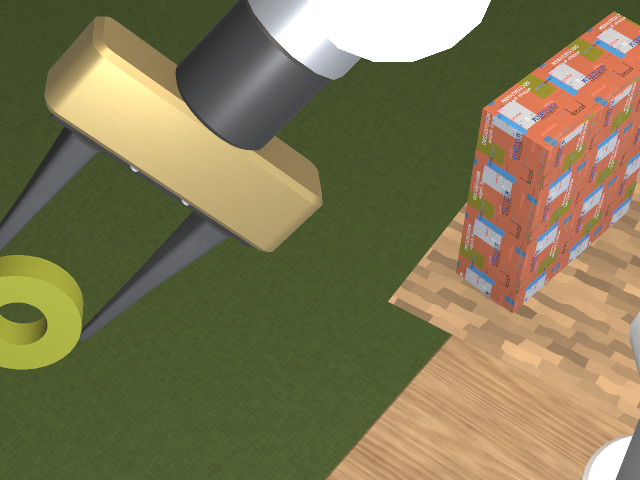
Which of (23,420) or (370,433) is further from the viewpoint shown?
(23,420)

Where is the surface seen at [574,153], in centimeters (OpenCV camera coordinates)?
(19.7, -6.7, 96.5)

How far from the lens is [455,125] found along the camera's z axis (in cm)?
218.9

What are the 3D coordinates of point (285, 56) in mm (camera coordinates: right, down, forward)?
(-17, -88, 600)

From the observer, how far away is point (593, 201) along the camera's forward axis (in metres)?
1.06

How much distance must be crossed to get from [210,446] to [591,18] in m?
1.18

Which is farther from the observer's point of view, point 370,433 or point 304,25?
point 370,433

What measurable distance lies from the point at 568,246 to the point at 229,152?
20.25 inches

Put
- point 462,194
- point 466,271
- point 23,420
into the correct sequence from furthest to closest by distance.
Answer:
point 462,194 → point 23,420 → point 466,271

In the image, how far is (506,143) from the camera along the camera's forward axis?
3.127ft

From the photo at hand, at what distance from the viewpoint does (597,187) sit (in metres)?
1.05

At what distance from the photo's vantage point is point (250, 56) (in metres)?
0.60

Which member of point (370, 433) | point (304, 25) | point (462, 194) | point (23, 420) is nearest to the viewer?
point (304, 25)

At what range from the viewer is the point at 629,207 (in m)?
1.16

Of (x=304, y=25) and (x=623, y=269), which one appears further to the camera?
(x=623, y=269)

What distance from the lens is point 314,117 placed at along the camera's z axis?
2.19 metres

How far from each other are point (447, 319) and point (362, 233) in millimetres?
956

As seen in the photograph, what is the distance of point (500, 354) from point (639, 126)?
0.22 meters

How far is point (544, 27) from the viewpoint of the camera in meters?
2.37

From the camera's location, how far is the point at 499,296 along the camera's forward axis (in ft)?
3.51

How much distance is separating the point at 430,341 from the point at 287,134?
49.6cm

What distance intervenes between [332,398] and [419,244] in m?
0.33

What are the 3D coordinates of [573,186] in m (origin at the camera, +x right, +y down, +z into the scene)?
(0.205, -0.043, 1.005)
